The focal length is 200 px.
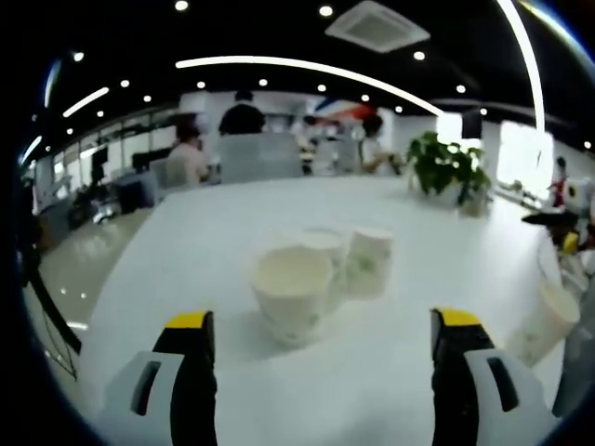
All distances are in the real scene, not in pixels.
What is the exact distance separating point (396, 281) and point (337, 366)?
168 mm

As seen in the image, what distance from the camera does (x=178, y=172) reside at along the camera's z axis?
1519 millimetres

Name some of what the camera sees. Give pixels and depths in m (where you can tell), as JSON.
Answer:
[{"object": "lone cup", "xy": [547, 321]}, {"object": "potted plant", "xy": [444, 170], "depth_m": 0.611}, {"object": "white table", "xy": [186, 242], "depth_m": 0.355}]

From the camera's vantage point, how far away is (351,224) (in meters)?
0.476

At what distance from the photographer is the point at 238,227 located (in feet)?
1.435

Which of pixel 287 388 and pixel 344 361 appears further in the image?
pixel 344 361

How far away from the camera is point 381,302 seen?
0.777 feet

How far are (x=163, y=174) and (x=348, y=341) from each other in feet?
7.002

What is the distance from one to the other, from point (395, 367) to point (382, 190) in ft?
2.660

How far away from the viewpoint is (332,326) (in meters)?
0.201

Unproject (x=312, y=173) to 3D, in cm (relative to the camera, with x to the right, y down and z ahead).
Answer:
(-6.2, -76.4, 267.6)

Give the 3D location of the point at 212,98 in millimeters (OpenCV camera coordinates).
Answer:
(-2542, -3160, 3526)

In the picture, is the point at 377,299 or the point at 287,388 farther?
the point at 377,299

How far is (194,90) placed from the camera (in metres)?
3.212

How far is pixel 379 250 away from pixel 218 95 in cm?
528.8

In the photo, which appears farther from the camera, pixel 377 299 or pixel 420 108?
pixel 420 108

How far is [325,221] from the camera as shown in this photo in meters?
0.490

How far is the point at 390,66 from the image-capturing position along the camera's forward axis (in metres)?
2.971
